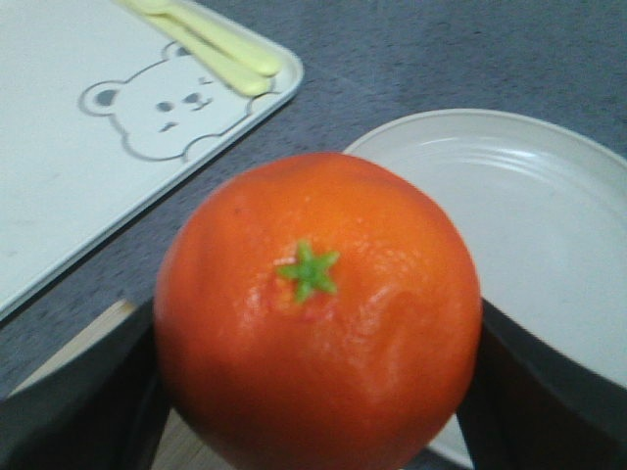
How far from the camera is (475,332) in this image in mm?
93

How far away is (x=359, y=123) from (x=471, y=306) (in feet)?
0.79

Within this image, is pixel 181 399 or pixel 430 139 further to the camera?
pixel 430 139

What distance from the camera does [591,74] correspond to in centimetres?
37.6

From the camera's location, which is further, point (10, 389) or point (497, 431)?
point (10, 389)

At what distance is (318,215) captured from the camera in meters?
0.09

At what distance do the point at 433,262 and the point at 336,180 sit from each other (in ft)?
0.08

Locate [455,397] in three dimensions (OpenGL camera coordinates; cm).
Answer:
(2.5, -3.3, -8.7)

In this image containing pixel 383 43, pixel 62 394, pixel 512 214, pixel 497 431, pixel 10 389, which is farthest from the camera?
pixel 383 43

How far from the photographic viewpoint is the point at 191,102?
1.035 ft

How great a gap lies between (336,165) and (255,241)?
0.082 ft

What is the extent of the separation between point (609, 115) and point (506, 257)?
17.1 centimetres

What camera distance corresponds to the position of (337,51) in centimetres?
37.2

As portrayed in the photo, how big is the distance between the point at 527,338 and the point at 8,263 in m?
0.23

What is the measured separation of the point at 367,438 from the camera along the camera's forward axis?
0.08 metres

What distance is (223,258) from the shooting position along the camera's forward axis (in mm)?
86

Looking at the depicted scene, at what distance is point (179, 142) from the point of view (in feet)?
0.96

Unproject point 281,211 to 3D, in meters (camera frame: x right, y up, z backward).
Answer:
(-0.006, 0.000, -0.089)

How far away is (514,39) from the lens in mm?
400

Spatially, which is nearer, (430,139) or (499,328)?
(499,328)

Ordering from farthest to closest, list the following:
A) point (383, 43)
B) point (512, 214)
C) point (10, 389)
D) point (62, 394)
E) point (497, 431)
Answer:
point (383, 43) > point (512, 214) > point (10, 389) > point (497, 431) > point (62, 394)

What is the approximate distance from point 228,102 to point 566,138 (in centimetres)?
20.8

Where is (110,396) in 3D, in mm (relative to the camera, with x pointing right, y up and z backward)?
(-33, -29, -77)
